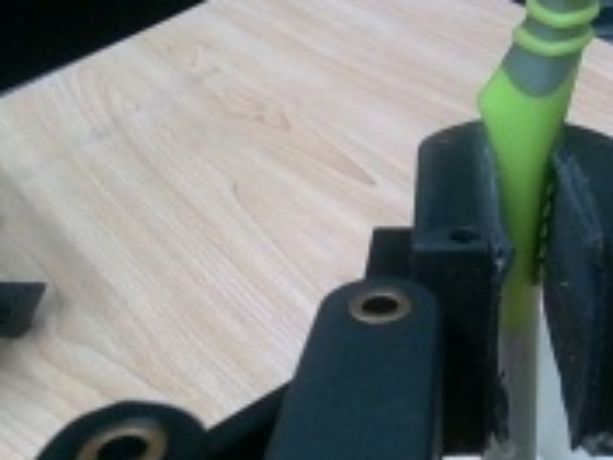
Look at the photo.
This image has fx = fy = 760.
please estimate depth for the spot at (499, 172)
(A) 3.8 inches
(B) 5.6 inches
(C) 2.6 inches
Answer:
A
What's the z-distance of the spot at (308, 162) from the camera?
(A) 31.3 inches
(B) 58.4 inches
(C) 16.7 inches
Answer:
C
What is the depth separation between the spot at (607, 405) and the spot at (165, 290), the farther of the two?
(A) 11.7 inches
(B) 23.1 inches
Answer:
A
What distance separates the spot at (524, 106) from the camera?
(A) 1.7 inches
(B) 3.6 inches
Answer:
B
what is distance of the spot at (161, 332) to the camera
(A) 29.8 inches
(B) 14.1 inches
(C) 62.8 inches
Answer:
B
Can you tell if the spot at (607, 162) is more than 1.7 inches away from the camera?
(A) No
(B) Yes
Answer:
B
